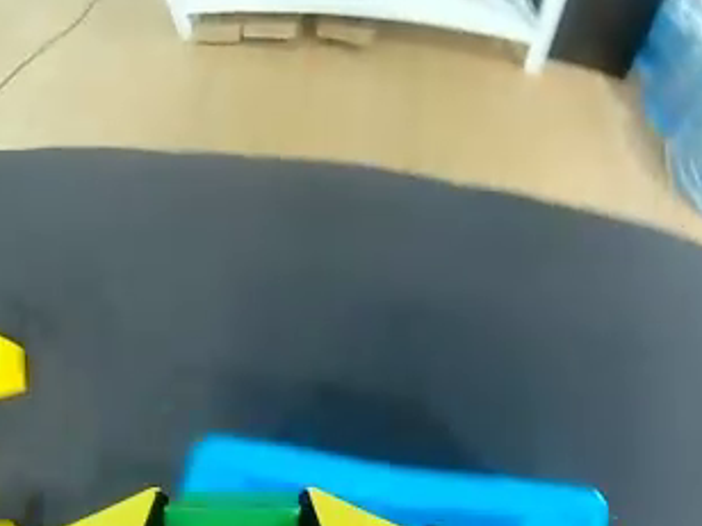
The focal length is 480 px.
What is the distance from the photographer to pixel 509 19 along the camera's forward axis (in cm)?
122.7

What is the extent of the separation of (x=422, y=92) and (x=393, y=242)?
1.13 m

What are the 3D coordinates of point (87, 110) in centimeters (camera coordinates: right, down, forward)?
(-78.8, -50.5, 129.1)

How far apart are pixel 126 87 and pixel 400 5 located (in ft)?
2.81

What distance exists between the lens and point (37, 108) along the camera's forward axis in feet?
4.31

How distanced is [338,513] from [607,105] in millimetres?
1563

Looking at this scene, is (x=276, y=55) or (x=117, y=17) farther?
(x=117, y=17)

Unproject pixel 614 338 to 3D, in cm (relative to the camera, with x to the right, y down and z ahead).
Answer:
(16.3, 3.9, 26.0)

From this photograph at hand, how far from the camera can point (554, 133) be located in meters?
1.25

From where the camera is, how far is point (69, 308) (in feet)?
0.86

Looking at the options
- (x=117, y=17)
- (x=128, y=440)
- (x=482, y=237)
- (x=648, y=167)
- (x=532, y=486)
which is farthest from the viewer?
(x=117, y=17)

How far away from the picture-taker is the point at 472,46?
138.1 cm

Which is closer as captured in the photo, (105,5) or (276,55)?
(276,55)

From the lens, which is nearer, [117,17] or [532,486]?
[532,486]

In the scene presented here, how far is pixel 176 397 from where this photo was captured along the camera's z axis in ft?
0.79

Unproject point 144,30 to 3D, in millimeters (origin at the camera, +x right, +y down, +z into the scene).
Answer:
(-668, -841, 1438)

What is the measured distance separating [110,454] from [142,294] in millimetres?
96

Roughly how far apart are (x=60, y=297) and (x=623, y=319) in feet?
1.16

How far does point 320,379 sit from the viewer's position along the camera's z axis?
0.25 meters

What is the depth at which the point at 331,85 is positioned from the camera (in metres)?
1.30

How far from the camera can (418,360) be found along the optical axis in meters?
0.25

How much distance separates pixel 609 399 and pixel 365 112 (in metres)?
1.13

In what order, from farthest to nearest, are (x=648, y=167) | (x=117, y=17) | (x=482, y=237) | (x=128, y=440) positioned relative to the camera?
(x=117, y=17) > (x=648, y=167) > (x=482, y=237) > (x=128, y=440)
